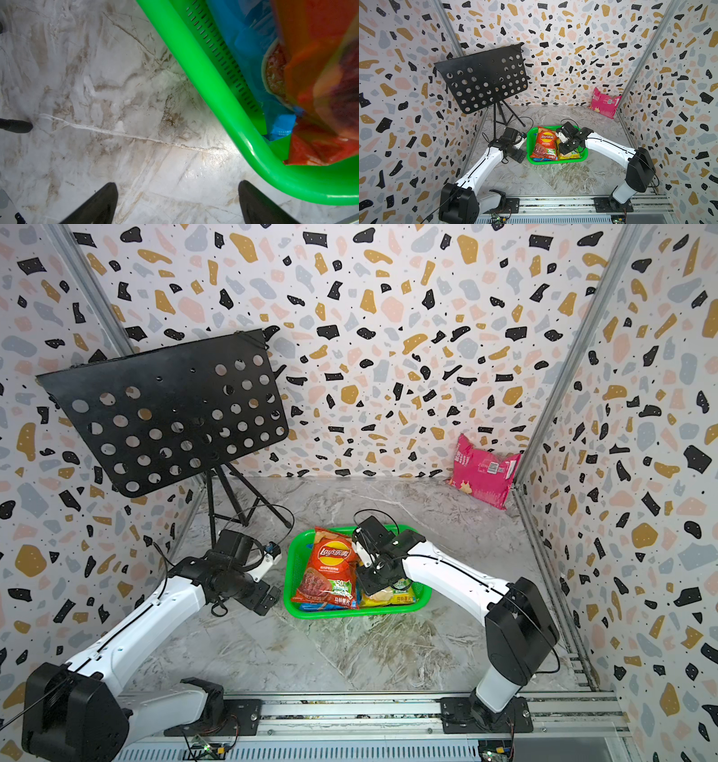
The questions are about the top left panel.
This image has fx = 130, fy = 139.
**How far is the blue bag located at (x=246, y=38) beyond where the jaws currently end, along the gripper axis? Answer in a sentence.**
The blue bag located at (x=246, y=38) lies ahead of the gripper tips, along the gripper axis, by 0.059 m.

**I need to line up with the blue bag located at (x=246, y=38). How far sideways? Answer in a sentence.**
Relative to the jaws, the side-to-side position of the blue bag located at (x=246, y=38) is 0.058 m right.

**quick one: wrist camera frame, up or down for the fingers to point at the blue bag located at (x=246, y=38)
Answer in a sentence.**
To face the blue bag located at (x=246, y=38) head-on, the arm should shift in its camera frame up.

